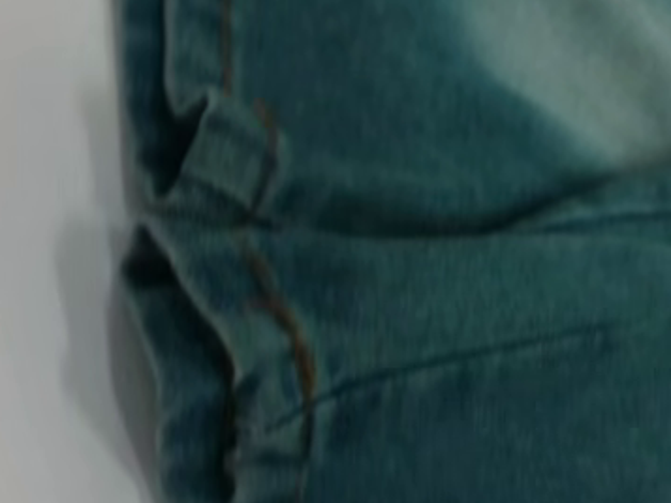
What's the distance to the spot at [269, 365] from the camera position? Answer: Approximately 20.0 cm.
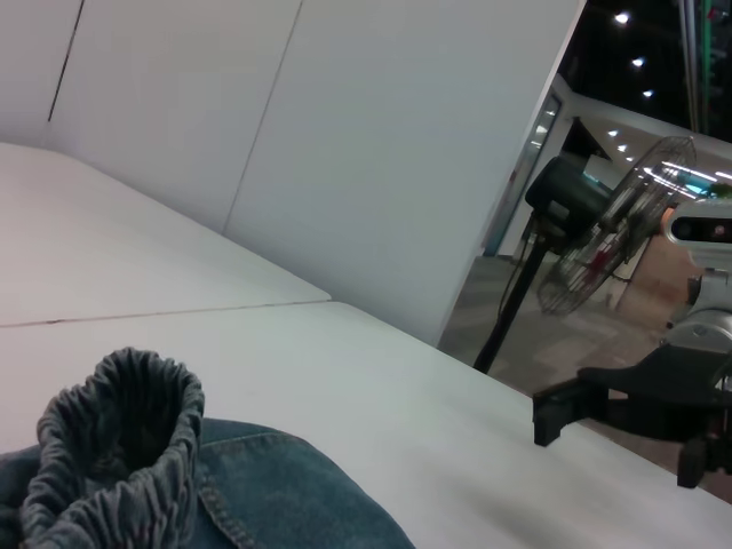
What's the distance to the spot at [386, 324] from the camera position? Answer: Approximately 93.8 cm.
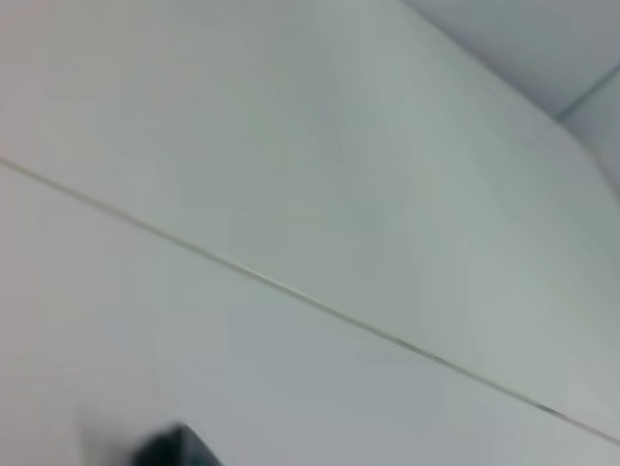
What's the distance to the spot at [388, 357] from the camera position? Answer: Approximately 48.6 cm.
